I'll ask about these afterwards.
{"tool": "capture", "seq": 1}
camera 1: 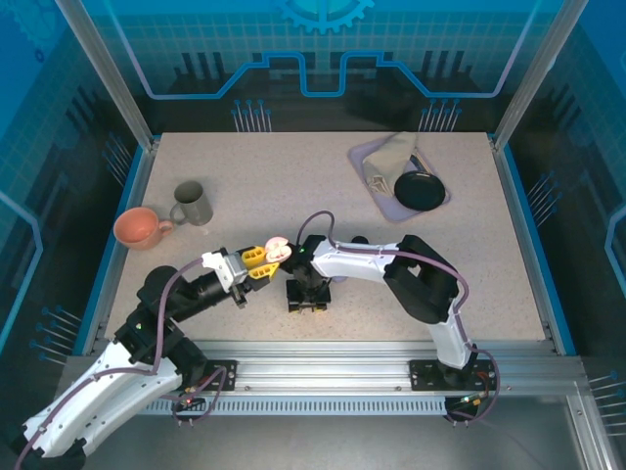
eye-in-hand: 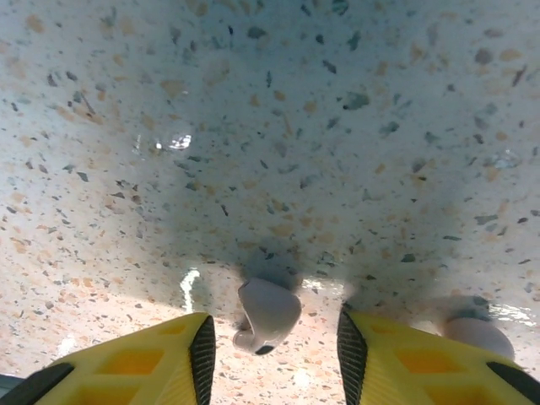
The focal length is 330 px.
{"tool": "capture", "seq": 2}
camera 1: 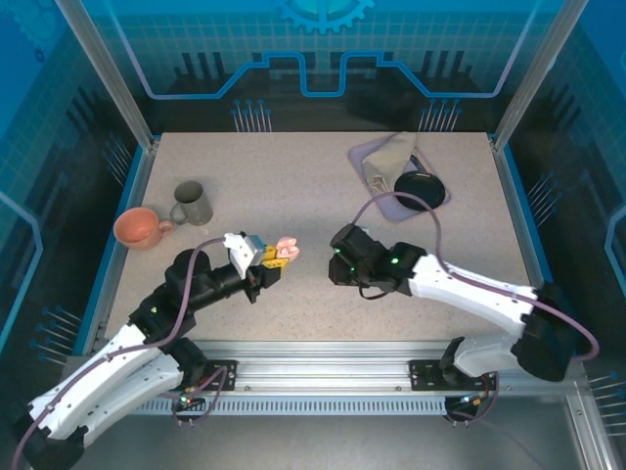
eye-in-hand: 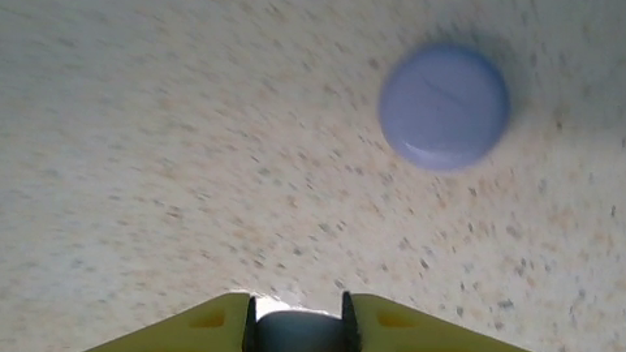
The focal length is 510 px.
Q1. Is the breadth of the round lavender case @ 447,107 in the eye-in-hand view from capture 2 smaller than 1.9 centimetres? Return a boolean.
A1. False

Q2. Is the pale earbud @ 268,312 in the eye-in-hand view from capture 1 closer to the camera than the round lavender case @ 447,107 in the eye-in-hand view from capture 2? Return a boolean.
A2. True

